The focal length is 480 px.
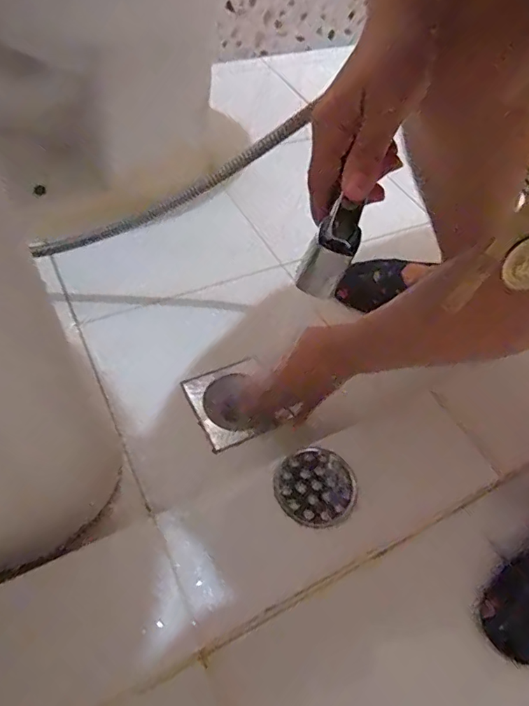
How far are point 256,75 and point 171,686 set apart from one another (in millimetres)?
1201

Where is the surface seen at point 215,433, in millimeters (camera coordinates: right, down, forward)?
(-54, 90, 540)

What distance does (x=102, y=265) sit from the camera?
737 millimetres

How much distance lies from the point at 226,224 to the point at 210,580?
550 mm

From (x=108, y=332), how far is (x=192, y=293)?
0.127 metres

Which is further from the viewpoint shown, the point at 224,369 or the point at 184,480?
the point at 224,369

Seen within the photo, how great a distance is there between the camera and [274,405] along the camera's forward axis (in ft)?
1.830

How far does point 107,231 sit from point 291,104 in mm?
872

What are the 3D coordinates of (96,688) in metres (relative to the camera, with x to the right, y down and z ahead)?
(-0.193, 0.386, 0.556)

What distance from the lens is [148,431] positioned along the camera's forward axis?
534mm

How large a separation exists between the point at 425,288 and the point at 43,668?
63.9cm

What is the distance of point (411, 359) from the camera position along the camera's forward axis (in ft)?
1.805

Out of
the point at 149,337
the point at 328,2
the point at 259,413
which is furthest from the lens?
the point at 328,2

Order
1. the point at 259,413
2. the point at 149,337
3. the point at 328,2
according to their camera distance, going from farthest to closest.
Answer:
the point at 328,2 > the point at 149,337 > the point at 259,413

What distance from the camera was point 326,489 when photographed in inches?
16.55

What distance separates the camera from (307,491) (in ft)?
1.373

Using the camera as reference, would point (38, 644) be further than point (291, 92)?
No

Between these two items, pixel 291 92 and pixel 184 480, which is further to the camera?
pixel 291 92

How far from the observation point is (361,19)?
3.838 ft

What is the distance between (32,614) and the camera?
59.4 centimetres

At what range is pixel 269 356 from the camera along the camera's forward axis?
603 millimetres

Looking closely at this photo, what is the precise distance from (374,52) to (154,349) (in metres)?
0.400

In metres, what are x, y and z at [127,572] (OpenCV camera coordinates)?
(-0.181, 0.289, 0.635)
